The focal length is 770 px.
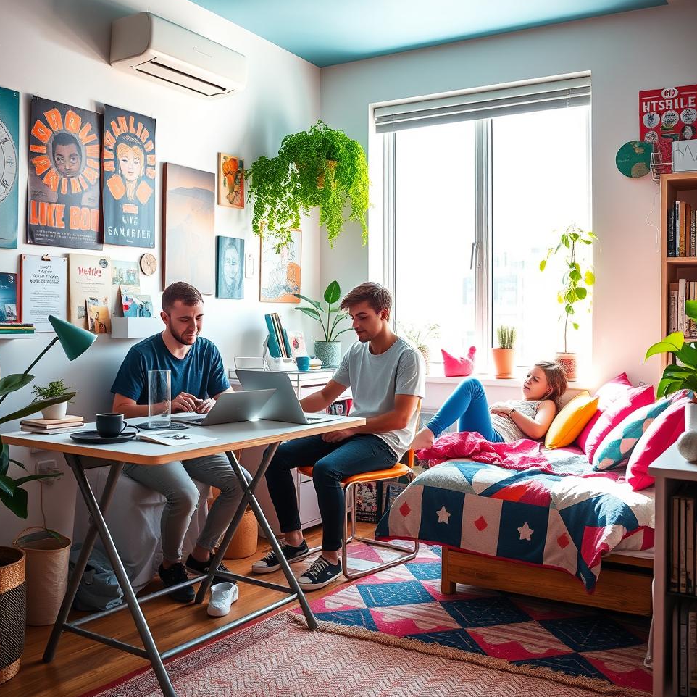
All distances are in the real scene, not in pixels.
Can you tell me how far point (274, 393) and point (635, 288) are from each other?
7.10 feet

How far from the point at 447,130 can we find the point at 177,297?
90.6 inches

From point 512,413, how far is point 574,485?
1.00 m

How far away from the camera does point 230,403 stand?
250cm

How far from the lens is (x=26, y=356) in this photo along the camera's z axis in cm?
298

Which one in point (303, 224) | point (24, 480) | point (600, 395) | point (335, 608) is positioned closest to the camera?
point (24, 480)

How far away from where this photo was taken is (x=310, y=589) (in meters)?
2.99

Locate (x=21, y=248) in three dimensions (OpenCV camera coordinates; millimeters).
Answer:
(-1265, -388, 2969)

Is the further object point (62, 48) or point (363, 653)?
point (62, 48)

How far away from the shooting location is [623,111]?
3.87 meters

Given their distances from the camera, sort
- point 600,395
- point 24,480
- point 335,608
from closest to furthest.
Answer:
point 24,480, point 335,608, point 600,395

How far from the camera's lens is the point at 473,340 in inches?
178

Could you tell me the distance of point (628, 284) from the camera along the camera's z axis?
12.7 feet

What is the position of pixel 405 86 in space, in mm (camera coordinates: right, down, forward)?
(335, -1542, 4514)

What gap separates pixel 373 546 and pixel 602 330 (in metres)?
1.59

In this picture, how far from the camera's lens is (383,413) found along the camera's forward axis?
3295 millimetres

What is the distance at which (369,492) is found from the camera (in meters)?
4.03

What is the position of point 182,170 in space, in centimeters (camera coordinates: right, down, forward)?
(-80, -86, 371)

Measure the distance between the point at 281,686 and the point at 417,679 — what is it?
40cm

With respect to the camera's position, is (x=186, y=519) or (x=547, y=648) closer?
(x=547, y=648)

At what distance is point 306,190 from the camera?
13.4 ft

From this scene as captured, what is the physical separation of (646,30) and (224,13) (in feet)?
6.96

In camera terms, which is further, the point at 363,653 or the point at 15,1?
the point at 15,1
